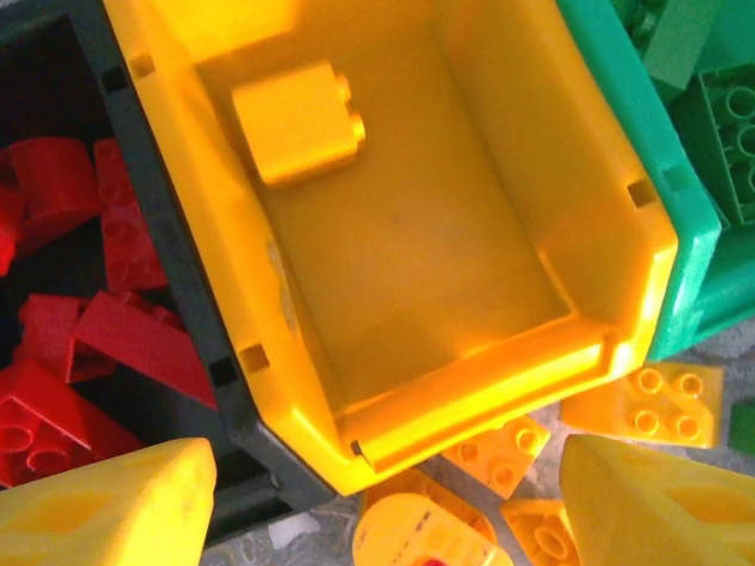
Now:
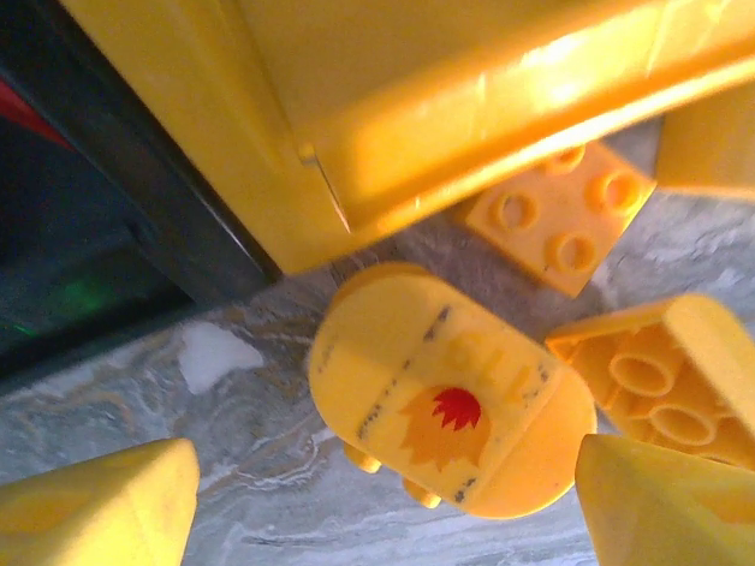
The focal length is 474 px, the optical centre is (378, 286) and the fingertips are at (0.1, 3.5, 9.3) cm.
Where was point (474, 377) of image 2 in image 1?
[444, 553]
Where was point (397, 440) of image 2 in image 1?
out of view
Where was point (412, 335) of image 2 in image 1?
[409, 528]
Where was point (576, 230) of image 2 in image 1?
[504, 460]
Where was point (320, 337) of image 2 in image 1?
[358, 527]
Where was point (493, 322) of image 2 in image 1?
[455, 520]
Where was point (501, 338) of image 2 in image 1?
[460, 530]
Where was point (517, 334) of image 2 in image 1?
[469, 527]
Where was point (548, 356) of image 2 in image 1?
[488, 540]
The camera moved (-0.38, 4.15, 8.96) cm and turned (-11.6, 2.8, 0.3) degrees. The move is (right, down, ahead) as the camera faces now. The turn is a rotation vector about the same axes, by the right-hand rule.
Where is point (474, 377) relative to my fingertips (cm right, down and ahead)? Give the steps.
Match in image 1: (444, 553)
Lens distortion: too large to triangulate
Depth by eye ~ 9.5 cm
Right of the camera = (x - centre x) * depth / focal length = (474 - 378) * 9.5 / 474 = 1.9 cm
Down from the camera = (y - centre y) * depth / focal length = (377 - 286) * 9.5 / 474 = 1.8 cm
Offset = (right, down, depth) - fingertips = (1.9, 1.8, 9.5) - (0.1, 3.5, 9.3) = (1.8, -1.7, 0.2) cm
Is that point where the fingertips would close? maybe
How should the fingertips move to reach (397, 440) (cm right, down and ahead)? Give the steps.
Match in image 1: out of view, so can't triangulate
Depth by eye ~ 9.7 cm
Right of the camera = (x - centre x) * depth / focal length = (397 - 378) * 9.7 / 474 = 0.4 cm
Down from the camera = (y - centre y) * depth / focal length = (440 - 286) * 9.7 / 474 = 3.2 cm
Offset = (right, down, depth) - fingertips = (0.4, 3.2, 9.7) - (0.1, 3.5, 9.3) = (0.3, -0.3, 0.4) cm
Is that point where the fingertips would close? yes
